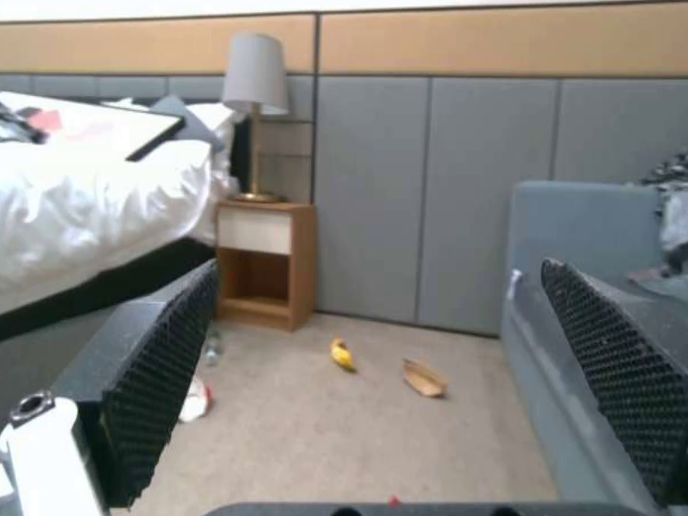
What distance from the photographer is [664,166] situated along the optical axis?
1.36 metres

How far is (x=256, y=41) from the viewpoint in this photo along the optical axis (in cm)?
155.9

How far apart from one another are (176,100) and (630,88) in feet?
6.32

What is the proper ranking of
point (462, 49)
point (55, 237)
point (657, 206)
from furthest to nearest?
point (462, 49) → point (657, 206) → point (55, 237)

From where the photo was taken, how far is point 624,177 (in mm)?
1478

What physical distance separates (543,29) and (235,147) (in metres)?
1.42

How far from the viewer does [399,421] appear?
1.02 metres

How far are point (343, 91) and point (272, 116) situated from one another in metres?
0.36

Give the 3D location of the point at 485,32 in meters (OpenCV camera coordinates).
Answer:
(0.604, -0.723, 1.551)

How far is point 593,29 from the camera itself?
145.7 cm

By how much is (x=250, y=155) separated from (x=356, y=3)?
2.396 ft

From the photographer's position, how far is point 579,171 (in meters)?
1.52

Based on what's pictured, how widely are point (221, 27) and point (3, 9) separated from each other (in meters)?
1.34

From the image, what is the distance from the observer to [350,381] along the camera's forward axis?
122.4cm

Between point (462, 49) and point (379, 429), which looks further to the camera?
point (462, 49)

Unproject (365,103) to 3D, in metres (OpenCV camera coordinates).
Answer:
(0.100, -0.539, 1.699)

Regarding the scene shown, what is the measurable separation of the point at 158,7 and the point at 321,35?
0.88 meters

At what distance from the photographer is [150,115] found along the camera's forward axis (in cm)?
148.0

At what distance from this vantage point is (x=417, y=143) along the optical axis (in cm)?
166.6

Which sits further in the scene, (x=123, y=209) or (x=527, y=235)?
(x=527, y=235)

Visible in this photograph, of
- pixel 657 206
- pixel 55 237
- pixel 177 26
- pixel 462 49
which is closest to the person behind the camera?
pixel 55 237

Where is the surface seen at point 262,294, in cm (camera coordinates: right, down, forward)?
(-40.2, 13.4, 181.1)

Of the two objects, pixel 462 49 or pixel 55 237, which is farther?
pixel 462 49
